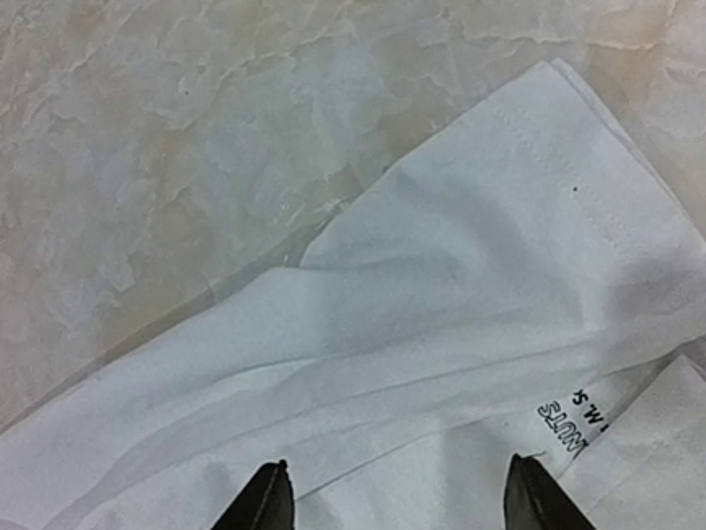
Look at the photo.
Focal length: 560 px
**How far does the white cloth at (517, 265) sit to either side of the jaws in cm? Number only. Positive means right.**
4.2

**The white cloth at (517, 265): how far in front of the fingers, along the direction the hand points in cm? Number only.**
9.9

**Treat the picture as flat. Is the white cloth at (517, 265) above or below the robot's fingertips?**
above

